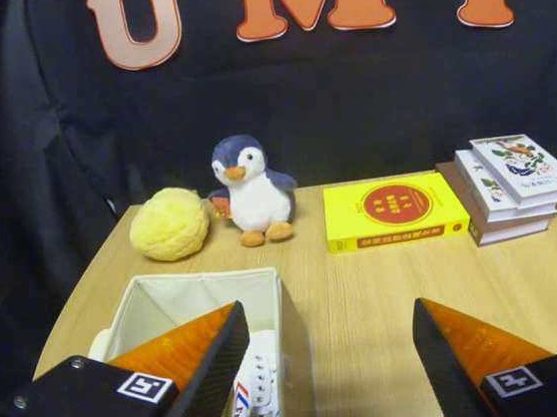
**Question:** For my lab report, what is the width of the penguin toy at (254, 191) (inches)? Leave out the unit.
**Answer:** 4.9

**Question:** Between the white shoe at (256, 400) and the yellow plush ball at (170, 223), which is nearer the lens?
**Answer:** white shoe

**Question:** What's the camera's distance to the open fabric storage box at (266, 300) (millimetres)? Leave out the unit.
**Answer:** 341

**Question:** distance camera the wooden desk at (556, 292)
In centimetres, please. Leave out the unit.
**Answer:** 39.2

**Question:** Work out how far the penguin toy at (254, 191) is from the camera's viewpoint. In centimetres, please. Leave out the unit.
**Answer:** 58.8

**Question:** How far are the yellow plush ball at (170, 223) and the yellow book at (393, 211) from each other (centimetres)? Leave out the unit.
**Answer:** 41.4

